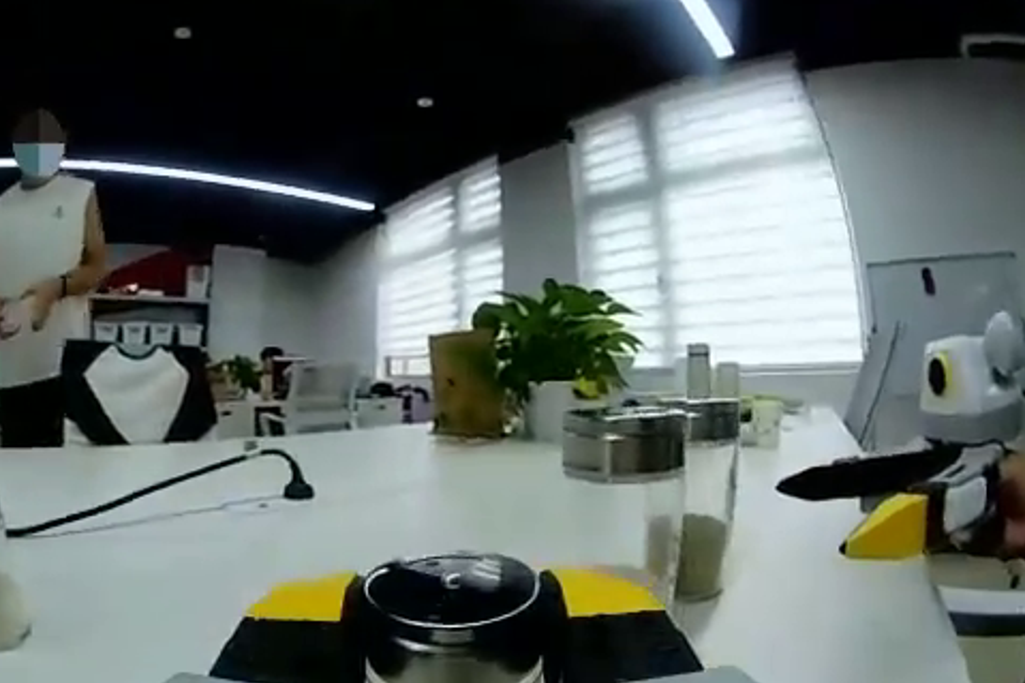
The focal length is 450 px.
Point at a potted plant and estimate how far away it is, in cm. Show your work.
Location: (553, 356)
Edges: (499, 382), (622, 321)
Apparent size = sqrt((622 - 499)^2 + (382 - 321)^2) = 137 px
True size ≈ 30.3 cm
Distance = focal length * true size / apparent size = 450 * 30.3 / 137 = 99.5 cm
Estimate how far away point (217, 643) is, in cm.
17.8
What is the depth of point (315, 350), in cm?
524.4
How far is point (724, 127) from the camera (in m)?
1.922
